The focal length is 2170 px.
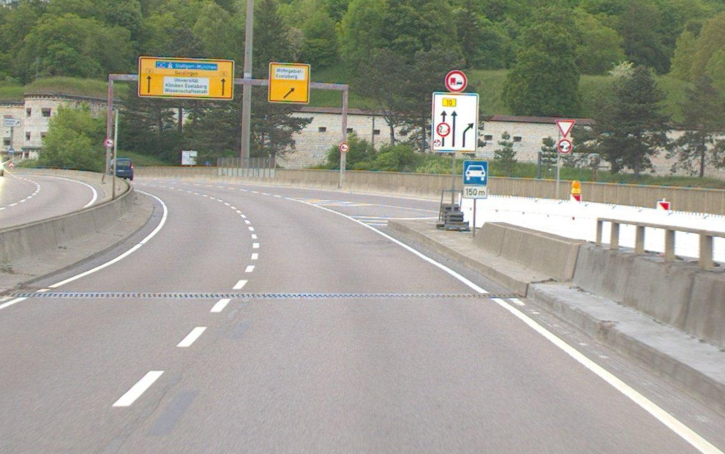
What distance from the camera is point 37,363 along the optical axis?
19.4 m

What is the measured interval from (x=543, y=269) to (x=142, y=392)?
19985mm

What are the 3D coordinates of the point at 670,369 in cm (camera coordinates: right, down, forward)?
(265, 122, 1862)

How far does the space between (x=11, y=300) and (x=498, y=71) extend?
101 feet

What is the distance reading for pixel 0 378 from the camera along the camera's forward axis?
17856mm

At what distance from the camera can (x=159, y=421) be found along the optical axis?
14.5 metres

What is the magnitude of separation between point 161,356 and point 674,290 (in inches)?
243

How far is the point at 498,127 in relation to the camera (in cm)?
5820

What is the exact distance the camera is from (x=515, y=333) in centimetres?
2368

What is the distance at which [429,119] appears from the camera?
58.6m

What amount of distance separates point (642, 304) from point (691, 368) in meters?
8.03

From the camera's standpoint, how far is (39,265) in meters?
37.5

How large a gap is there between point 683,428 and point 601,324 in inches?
382

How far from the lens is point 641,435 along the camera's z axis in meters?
13.9

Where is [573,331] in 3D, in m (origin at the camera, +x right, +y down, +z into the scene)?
(2.35, 1.16, 24.09)

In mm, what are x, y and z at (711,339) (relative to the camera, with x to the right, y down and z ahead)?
(3283, 1052, 20332)

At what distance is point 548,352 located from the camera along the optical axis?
20.8m
